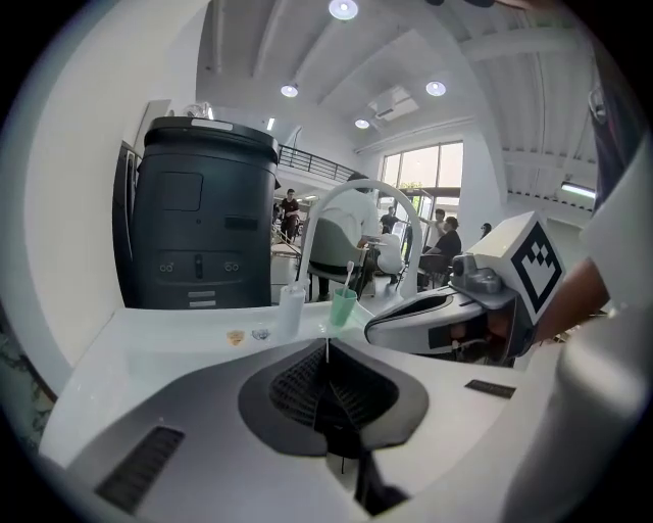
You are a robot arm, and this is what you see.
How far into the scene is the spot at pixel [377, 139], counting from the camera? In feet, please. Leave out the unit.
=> 17.3
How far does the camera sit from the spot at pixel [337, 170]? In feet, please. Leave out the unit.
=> 20.3
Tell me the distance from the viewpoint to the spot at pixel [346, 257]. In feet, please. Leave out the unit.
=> 3.0
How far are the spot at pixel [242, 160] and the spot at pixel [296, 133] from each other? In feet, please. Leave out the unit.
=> 21.0
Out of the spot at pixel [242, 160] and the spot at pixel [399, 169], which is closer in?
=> spot at pixel [242, 160]
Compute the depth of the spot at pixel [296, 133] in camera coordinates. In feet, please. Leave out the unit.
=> 15.9
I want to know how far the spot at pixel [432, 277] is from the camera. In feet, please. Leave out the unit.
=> 6.5
